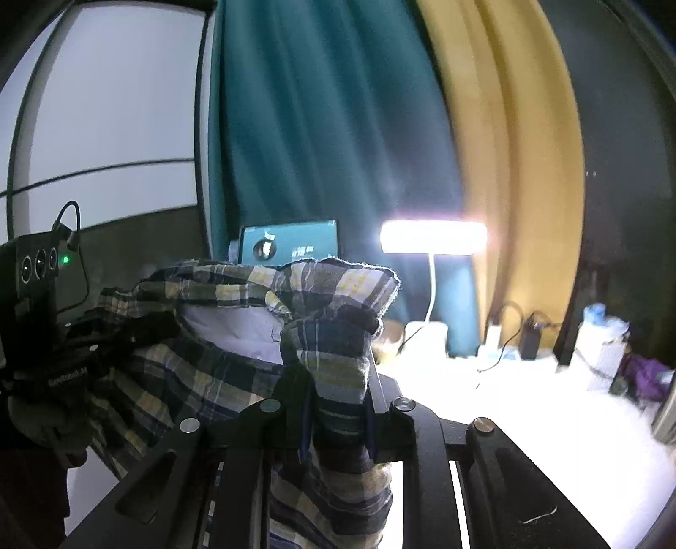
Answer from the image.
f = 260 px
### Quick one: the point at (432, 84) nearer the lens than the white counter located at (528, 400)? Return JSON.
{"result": true}

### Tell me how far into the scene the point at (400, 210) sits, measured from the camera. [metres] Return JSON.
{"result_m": 0.491}

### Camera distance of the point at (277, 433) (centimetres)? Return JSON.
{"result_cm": 7.0}

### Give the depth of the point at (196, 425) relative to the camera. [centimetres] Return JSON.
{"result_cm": 6.5}

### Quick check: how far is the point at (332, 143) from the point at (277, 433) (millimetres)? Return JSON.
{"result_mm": 558}

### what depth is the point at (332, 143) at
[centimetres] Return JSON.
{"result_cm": 49.8}

